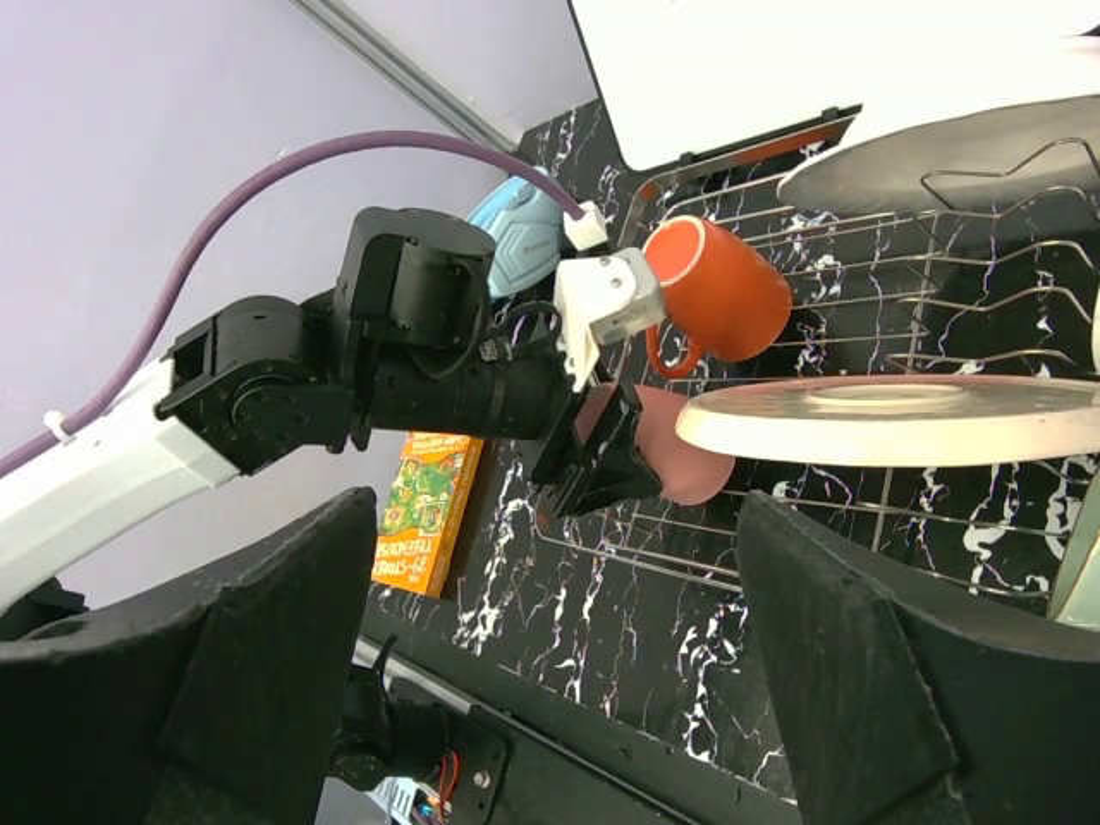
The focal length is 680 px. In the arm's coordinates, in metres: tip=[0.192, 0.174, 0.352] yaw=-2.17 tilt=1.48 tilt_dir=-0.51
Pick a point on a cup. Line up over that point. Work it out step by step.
Cup: pixel (727, 299)
Going straight down, the gripper lands at: (1003, 700)
Gap right in the image: about -0.064 m
Gap up in the image: about 0.262 m
Image right, in the arm's axes = (cos(yaw), sin(yaw)) = (cos(-2.17), sin(-2.17)) = (-0.564, -0.826)
Image up, in the arm's axes = (-sin(yaw), cos(yaw)) = (0.826, -0.564)
Move = gap right * image right + gap up * image up = -0.064 * (-0.564, -0.826) + 0.262 * (0.826, -0.564) = (0.253, -0.095) m
Goal = tip + move = (0.192, 0.174) + (0.253, -0.095) = (0.445, 0.079) m
Length of the move = sqrt(0.253^2 + (-0.095)^2) = 0.270 m
Lined up before the move (within 0.02 m)? 0.270 >= 0.02, so no
